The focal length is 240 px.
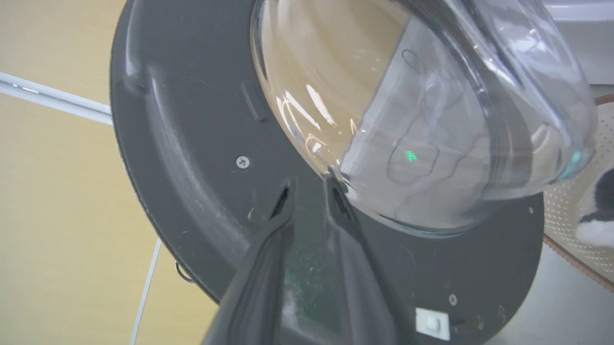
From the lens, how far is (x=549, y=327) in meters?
0.395

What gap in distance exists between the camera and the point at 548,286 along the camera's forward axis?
42.4cm

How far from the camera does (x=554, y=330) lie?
1.269ft
